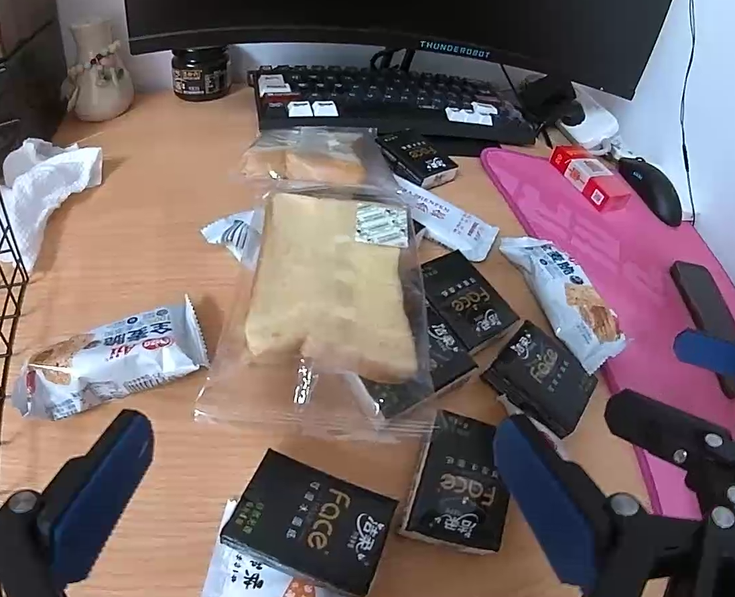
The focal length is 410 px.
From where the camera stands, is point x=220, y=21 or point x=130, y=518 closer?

Point x=130, y=518

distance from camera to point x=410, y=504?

16 cm

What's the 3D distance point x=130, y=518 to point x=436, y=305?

20 cm

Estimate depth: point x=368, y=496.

16 cm

